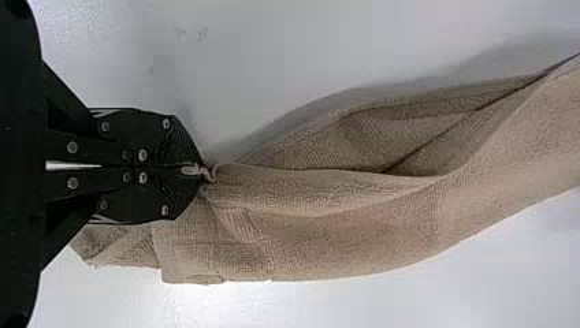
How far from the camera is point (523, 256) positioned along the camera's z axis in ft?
0.939

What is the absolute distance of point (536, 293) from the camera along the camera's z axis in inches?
12.07

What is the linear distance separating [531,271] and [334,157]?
0.794ft

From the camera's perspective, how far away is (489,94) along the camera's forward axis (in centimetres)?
23.7

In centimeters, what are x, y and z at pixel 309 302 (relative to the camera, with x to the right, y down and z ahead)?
(1.4, 12.9, 27.1)

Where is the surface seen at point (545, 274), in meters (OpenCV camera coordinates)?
(0.253, 0.113, 0.298)

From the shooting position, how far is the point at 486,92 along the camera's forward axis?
0.237 m

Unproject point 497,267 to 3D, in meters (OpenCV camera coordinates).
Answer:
(0.198, 0.102, 0.288)

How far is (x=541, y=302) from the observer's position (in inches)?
12.32

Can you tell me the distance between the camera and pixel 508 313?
31.7 centimetres

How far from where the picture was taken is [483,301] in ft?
0.994

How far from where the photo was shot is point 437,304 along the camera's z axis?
0.978 feet

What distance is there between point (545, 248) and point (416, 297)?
5.22 inches

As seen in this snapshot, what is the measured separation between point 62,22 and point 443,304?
0.406 m

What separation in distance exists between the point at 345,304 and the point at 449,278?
0.105 meters

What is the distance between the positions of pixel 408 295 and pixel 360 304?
4.9 cm

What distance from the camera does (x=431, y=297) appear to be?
0.962 ft

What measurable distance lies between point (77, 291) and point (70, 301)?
0.42 inches
